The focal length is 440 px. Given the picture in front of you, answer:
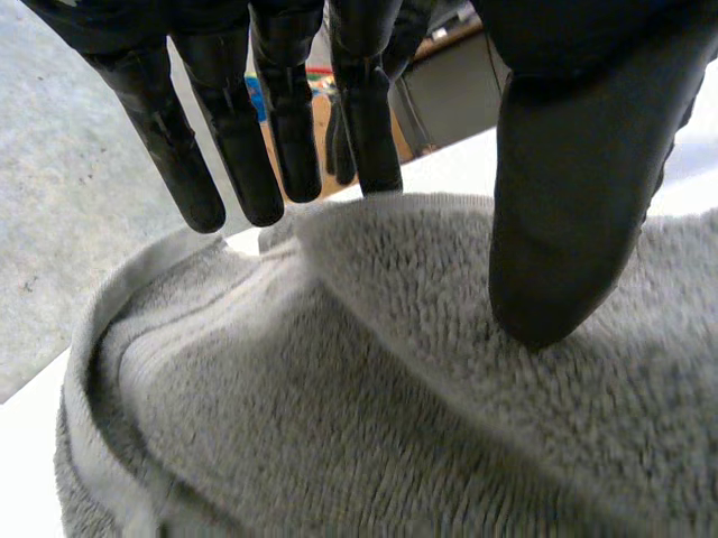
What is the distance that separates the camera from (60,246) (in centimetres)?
71.0

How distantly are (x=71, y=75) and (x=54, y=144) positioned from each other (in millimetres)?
166

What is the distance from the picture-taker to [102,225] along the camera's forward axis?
0.793 metres

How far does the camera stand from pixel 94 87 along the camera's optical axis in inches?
34.10

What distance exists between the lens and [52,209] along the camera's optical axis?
717 millimetres

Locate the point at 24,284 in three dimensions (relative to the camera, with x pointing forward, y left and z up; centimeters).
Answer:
(64.4, 49.6, -1.7)

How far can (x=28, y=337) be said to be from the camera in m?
0.628

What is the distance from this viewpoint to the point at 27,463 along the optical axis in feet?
1.383

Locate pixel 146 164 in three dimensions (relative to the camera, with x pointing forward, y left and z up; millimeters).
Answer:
(934, 456, 232)

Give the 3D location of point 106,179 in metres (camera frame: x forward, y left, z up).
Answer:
(0.829, 0.482, 0.177)

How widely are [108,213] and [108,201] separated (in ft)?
0.084

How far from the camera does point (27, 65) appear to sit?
0.749 meters

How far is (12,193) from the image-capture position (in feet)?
2.187

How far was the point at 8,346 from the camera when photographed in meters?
0.602
